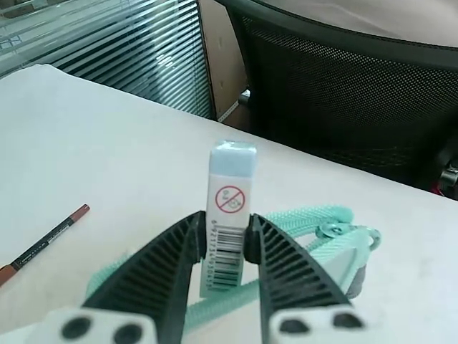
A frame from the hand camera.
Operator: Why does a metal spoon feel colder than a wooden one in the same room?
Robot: Metal conducts heat away from your hand faster than wood does.
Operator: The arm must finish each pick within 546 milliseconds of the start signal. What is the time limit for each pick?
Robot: 546 milliseconds
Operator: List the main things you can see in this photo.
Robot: There is a black gripper, a small pale block with a printed label, a mint green strap, a pencil or pen, a white table and a black mesh chair.
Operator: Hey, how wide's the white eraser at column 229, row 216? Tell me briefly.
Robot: The white eraser at column 229, row 216 has a width of 1.7 cm.
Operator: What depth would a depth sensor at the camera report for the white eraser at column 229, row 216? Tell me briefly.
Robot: The white eraser at column 229, row 216 is at a depth of 13.2 cm.
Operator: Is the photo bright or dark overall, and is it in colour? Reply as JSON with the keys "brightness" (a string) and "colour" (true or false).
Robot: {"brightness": "bright", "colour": true}
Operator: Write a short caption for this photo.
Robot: A black gripper holds a small labelled block over a white table, with a black mesh chair behind.
